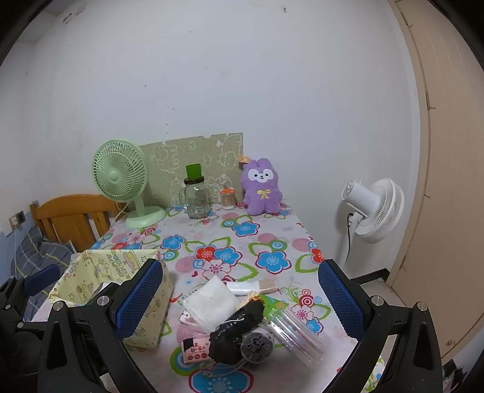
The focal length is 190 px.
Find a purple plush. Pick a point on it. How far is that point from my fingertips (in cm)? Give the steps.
Where the fingertips would meet: pixel (241, 258), depth ~ 12.9 cm
Purple plush: pixel (263, 197), depth ~ 62.1 cm
Forward = object depth - fingertip depth = 62.1 - 12.9 = 49.2 cm
Right of the fingertips ~ 7.5 cm
Down from the fingertips ~ -7.0 cm
Straight-line distance = sqrt(forward**2 + right**2 + down**2) = sqrt(49.2**2 + 7.5**2 + (-7.0)**2) = 50.3 cm
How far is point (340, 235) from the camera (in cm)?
87.1
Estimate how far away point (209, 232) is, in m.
0.549
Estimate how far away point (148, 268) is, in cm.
9.2
